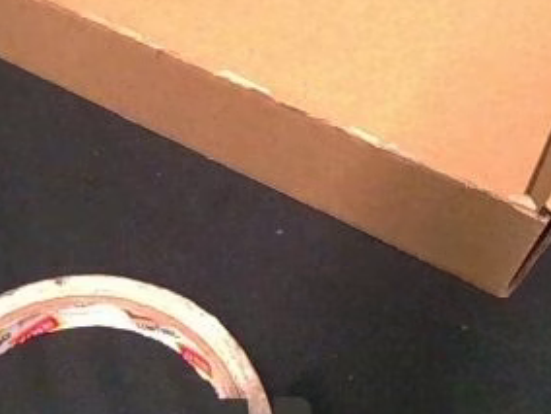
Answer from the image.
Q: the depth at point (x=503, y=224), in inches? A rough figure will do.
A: Estimated at 8 inches.
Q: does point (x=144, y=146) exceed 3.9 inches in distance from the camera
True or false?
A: True
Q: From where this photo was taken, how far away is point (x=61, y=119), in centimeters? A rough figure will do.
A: About 25 centimeters from the camera.
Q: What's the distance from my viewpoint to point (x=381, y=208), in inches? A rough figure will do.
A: Close to 9 inches.
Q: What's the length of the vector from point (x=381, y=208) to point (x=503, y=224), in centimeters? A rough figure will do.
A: About 3 centimeters apart.
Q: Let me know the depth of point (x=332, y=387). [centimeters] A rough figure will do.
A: I'd estimate 20 centimeters.
